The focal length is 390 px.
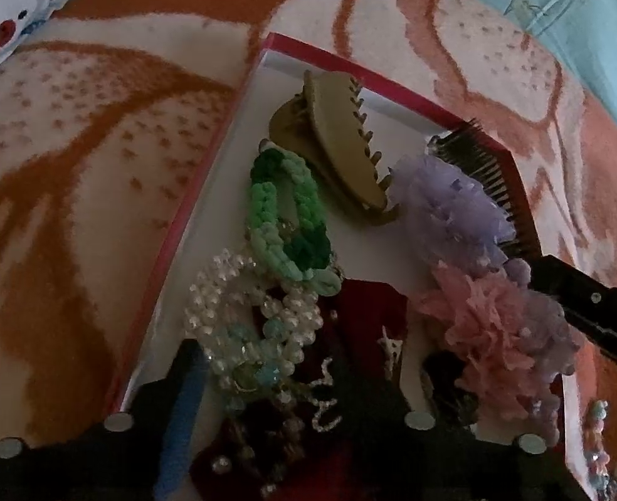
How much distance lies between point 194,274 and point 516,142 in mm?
388

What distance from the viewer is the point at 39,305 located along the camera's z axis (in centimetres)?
13.6

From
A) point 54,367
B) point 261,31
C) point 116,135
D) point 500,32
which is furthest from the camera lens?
point 500,32

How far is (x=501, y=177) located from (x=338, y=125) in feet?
0.513

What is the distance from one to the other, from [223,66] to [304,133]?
0.087 meters

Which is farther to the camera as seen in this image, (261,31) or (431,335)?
(261,31)

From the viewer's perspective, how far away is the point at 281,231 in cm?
17.3

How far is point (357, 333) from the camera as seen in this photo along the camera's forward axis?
16.8 cm

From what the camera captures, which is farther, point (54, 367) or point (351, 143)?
point (351, 143)

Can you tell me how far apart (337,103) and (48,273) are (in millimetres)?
191

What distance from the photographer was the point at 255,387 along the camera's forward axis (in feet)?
0.465

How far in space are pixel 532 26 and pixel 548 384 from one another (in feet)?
1.776

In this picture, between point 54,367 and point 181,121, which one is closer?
point 54,367

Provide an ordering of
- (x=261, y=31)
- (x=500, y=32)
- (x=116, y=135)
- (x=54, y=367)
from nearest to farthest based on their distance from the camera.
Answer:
(x=54, y=367) → (x=116, y=135) → (x=261, y=31) → (x=500, y=32)

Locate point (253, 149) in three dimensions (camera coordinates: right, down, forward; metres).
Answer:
(-0.031, -0.059, 0.223)

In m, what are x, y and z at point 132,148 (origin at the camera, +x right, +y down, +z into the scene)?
(-0.094, -0.056, 0.193)

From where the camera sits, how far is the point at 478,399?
17.6cm

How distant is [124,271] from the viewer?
15.9cm

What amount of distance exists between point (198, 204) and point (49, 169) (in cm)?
8.3

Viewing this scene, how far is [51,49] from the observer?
0.674 ft

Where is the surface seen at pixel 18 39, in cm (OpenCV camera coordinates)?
(-20.4, -15.5, 19.4)

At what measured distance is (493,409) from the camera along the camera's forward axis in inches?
7.34

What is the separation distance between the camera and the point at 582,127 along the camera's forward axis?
1.589 ft
